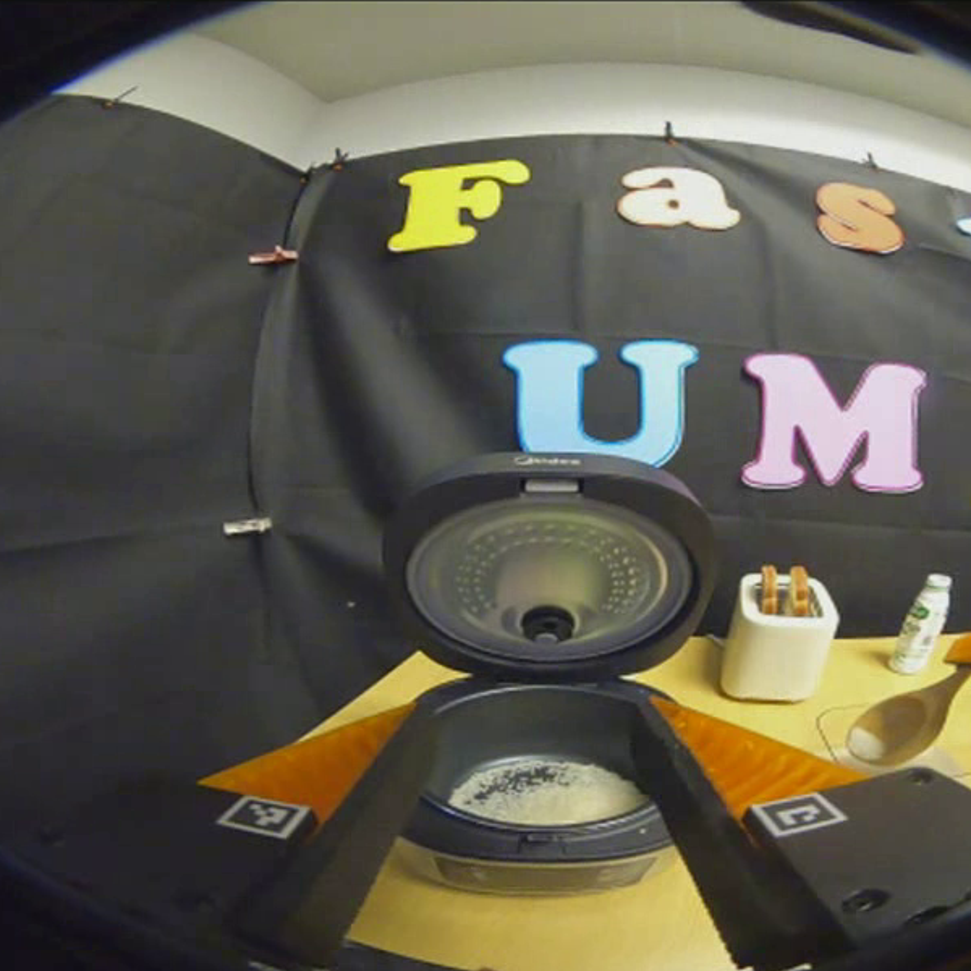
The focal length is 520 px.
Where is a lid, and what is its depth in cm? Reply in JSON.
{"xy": [542, 547], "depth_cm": 37.2}
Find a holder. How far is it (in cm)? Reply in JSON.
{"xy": [772, 661], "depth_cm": 59.5}
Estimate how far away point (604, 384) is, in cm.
89.2
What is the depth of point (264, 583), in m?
1.040
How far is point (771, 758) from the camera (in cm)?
10.0
